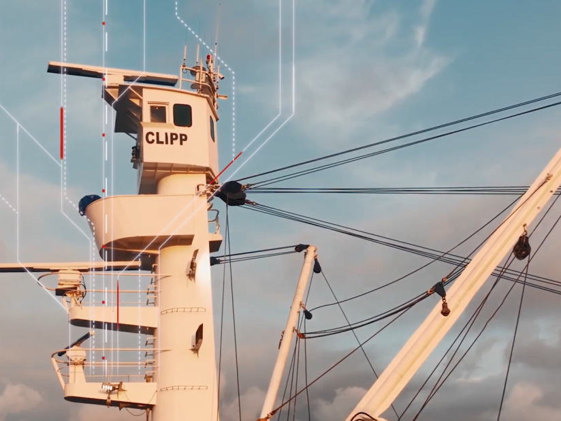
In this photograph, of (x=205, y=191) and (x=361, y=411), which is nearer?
(x=361, y=411)

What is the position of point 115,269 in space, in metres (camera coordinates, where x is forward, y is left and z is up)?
(35.41, 6.30, -2.25)

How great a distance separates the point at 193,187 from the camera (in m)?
35.0

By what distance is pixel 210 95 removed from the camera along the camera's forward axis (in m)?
36.9

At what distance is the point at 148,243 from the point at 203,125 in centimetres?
497

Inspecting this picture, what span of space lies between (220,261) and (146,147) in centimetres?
551

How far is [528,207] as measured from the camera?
29901mm

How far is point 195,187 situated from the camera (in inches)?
1379

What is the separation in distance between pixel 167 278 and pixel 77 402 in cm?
559

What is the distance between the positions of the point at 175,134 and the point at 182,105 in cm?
123

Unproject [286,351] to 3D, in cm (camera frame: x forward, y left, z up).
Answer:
(3510, -24, -530)

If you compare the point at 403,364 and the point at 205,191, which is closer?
the point at 403,364

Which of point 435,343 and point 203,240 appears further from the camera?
point 203,240

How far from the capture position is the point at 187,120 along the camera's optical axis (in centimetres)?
3523

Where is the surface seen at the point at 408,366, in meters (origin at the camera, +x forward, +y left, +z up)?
(28.25, -3.89, -4.73)

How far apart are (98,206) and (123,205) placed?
121 cm

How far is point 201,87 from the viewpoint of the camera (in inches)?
1446

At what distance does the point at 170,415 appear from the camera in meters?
32.6

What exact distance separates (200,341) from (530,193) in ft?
40.4

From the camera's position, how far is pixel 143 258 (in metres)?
35.5

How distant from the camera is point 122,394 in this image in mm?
33295
